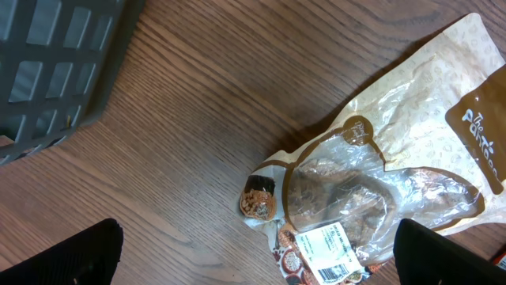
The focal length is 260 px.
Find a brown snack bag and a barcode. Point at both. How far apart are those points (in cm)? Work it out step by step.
Brown snack bag: at (405, 161), depth ~ 18.4 cm
Barcode: at (336, 270), depth ~ 20.8 cm
Gap in the image plane ~ 10.0 cm
Depth gap = 20.8 - 18.4 = 2.4 cm
Straight-line distance = sqrt(gap in the image plane**2 + depth gap**2) = sqrt(10.0**2 + 2.4**2) = 10.3 cm
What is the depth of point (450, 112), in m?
0.168
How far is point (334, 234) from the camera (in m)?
0.206
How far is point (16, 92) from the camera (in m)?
0.142
